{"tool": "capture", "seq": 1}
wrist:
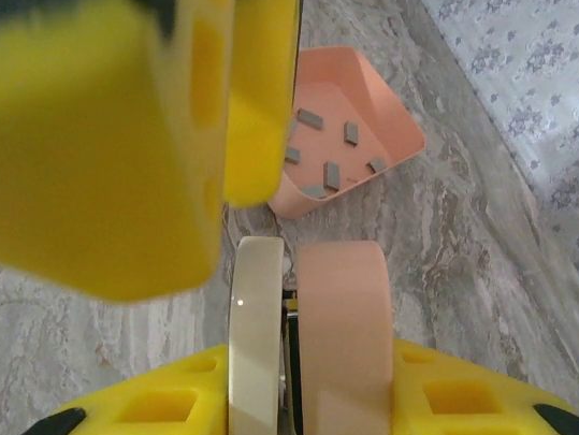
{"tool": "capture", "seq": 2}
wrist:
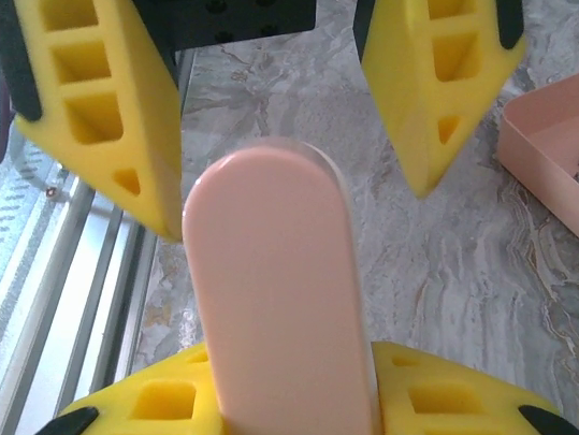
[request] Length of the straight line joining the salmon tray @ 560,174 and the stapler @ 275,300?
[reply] 270 mm
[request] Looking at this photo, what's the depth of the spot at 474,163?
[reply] 326 mm
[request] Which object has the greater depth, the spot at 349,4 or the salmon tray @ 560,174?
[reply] The spot at 349,4
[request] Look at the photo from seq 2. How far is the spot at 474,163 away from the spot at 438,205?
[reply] 54 mm
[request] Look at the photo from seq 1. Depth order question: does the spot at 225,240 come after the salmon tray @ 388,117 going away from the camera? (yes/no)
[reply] No
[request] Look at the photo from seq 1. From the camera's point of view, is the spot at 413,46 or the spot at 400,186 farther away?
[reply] The spot at 413,46
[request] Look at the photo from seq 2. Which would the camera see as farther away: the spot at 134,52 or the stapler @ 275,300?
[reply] The spot at 134,52
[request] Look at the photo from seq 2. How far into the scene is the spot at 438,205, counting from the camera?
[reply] 306 mm
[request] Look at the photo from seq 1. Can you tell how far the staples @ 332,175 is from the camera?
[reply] 366 mm
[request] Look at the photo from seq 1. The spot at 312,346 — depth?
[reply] 68 mm
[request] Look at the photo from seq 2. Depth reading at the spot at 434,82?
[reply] 89 mm
